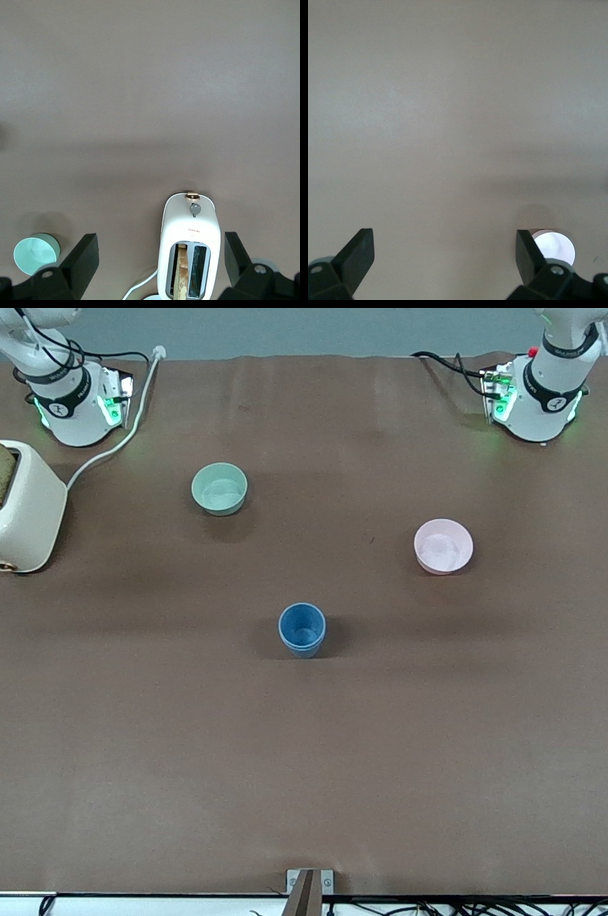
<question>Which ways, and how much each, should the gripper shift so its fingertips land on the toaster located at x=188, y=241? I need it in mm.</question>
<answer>Right 40 mm, then down 176 mm, then forward 338 mm.</answer>
